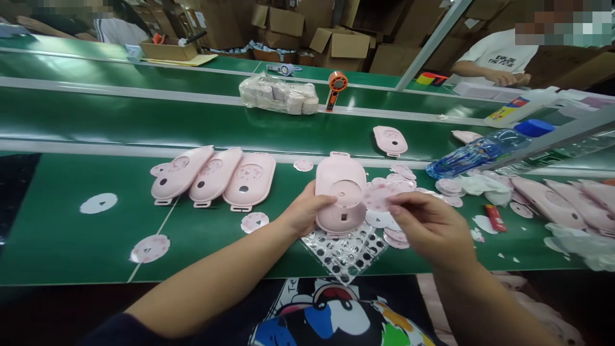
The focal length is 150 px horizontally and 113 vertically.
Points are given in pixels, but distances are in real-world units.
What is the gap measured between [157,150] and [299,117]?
0.458 metres

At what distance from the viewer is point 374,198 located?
0.201 metres

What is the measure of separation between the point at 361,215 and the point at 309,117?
512 mm

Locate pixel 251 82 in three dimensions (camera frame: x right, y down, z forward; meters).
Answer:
(-0.178, -0.384, 0.481)

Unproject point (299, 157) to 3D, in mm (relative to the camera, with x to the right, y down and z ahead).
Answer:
(-21, -57, 411)

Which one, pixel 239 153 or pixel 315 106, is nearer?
pixel 239 153

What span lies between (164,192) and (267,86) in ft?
1.663

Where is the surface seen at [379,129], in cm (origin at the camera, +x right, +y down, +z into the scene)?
(24.7, -20.0, 51.5)

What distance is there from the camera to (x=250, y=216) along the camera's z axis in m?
0.298

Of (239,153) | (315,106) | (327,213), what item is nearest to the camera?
(327,213)

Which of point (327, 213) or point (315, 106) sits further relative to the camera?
point (315, 106)

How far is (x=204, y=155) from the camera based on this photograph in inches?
13.20

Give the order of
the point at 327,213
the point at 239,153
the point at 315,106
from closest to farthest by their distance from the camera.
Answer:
the point at 327,213
the point at 239,153
the point at 315,106

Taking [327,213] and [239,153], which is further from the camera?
[239,153]

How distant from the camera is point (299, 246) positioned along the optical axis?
0.273 meters

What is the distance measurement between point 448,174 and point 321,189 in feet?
1.219

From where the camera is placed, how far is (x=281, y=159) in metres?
0.403

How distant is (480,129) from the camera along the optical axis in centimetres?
72.4

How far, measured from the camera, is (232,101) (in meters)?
0.532

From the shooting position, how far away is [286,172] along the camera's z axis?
375 millimetres

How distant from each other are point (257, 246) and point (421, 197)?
219mm

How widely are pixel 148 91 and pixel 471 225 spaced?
102.7 centimetres

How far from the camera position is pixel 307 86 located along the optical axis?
53.8 centimetres
